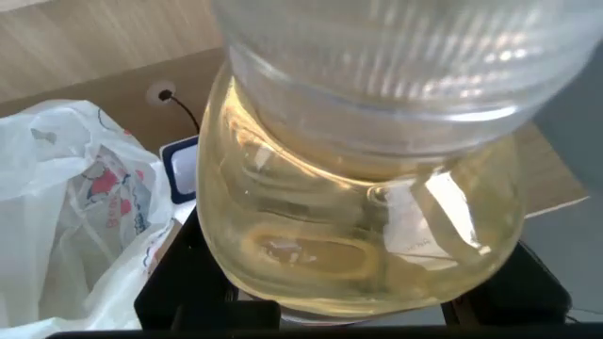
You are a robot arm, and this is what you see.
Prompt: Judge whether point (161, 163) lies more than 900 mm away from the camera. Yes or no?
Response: no

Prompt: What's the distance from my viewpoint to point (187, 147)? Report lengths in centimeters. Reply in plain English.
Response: Point (187, 147) has a depth from the camera of 46.1 cm.

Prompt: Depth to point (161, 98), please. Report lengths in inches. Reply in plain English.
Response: Relative to the camera, point (161, 98) sits at a depth of 20.1 in.

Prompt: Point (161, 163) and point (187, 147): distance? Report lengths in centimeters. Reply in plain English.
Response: The Euclidean distance from point (161, 163) to point (187, 147) measures 4.7 cm.

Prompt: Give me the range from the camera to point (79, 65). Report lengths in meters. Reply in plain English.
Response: The distance between the lens and point (79, 65) is 0.466 m.

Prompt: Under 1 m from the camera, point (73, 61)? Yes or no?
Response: yes

